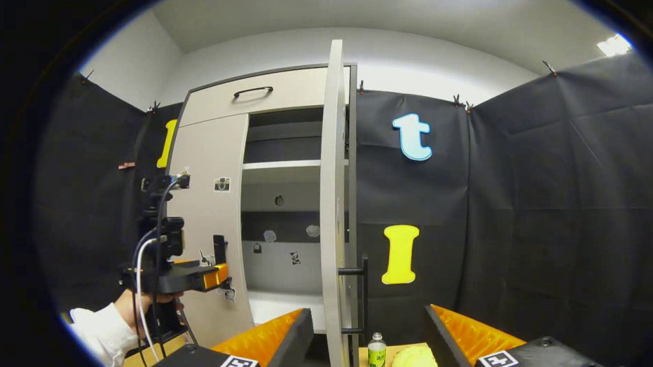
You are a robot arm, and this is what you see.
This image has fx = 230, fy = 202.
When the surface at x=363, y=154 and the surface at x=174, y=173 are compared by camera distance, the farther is the surface at x=363, y=154.
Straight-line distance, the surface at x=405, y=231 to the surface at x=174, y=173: 865mm.
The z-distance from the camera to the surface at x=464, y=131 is 1000mm.
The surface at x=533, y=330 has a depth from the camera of 365mm.
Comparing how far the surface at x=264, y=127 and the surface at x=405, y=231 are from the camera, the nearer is the surface at x=264, y=127.
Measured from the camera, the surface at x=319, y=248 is 730mm away.
